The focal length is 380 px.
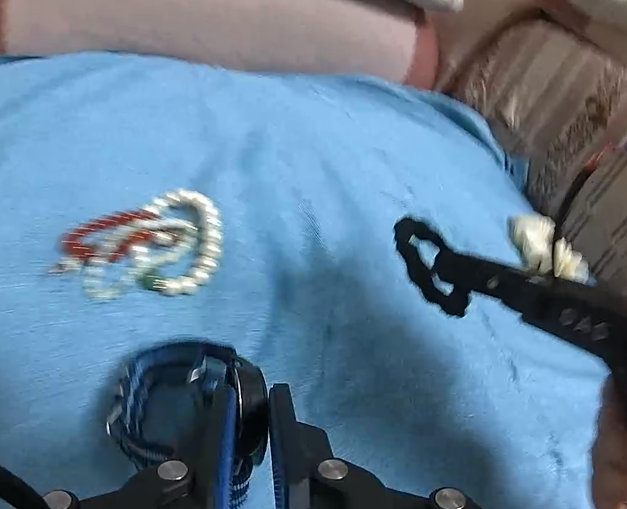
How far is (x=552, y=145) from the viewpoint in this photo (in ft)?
1.797

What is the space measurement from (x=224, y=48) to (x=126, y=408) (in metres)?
0.482

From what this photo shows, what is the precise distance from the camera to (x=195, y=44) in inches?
17.20

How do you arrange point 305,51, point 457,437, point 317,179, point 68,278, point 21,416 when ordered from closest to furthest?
point 21,416
point 68,278
point 457,437
point 317,179
point 305,51

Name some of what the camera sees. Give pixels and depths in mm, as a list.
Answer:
- blue striped wristwatch (171, 403): 145 mm
- blue cloth (319, 163): 342 mm

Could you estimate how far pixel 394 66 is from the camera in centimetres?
59.9

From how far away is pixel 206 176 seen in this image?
0.268 metres

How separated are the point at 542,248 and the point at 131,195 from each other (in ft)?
1.421

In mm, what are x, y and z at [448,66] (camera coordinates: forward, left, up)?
(663, -281, 379)

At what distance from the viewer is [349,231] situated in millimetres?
295

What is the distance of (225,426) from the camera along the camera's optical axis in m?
0.085

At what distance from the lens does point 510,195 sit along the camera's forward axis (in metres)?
0.532

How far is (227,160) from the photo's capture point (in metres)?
0.290

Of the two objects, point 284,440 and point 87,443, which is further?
point 87,443

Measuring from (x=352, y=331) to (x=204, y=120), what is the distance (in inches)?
8.95

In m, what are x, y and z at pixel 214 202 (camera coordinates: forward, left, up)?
(0.252, 0.066, 0.036)

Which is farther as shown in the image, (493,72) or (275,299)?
(493,72)

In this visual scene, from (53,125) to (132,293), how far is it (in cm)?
17.9
